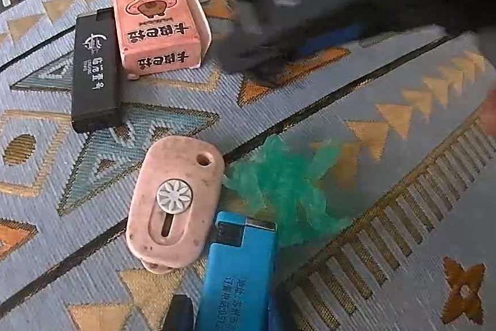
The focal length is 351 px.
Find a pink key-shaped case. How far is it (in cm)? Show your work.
Position in the image: (171, 205)
Edge pixels: (133, 194), (214, 216)
Size in the image = √((214 − 133)² + (216 − 194)²) = 84 px
Real size ≈ 3.3 cm
Distance from the camera = focal length × real size ÷ size in the image = 351 × 3.3 ÷ 84 = 13.8 cm
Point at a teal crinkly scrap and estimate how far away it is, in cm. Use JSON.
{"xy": [288, 188], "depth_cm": 14.0}
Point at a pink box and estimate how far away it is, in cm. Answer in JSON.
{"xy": [160, 31], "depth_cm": 15.4}
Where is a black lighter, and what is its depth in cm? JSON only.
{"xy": [97, 74], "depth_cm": 15.0}
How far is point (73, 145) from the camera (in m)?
0.150
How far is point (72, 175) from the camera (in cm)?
14.5
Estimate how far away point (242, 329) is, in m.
0.112
